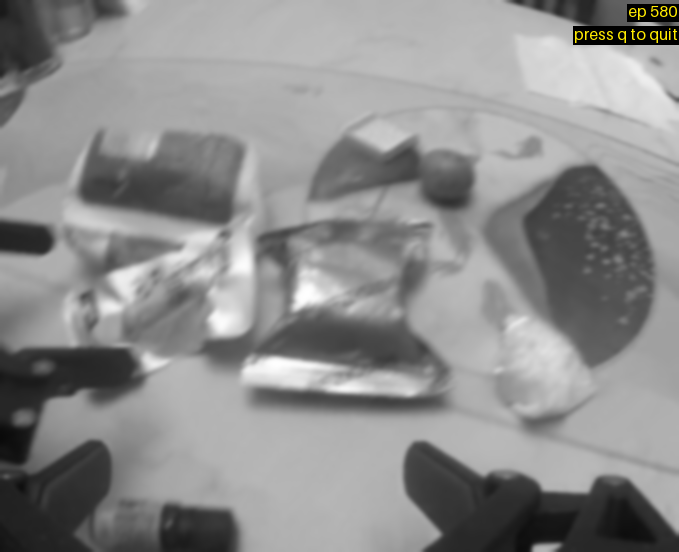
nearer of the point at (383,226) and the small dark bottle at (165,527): small dark bottle at (165,527)
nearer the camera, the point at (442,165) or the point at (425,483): point at (425,483)
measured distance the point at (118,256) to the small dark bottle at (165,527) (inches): 6.0
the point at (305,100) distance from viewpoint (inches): 15.9
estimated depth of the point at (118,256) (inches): 10.1
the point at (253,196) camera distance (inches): 10.6
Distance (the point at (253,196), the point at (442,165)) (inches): 4.8
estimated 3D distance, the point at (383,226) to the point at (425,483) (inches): 6.8
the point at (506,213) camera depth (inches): 12.6
